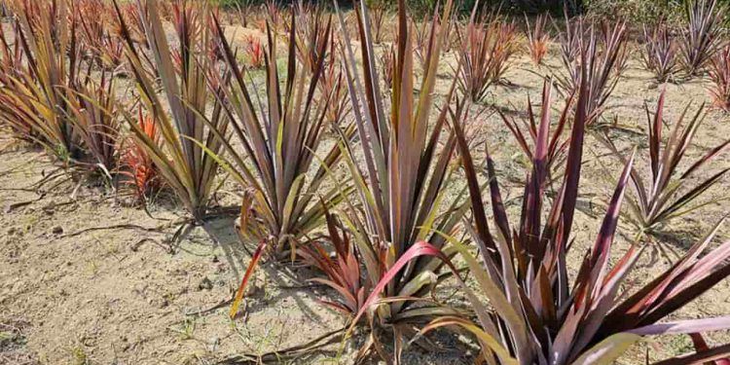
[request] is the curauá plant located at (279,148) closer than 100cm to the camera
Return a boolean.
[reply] false
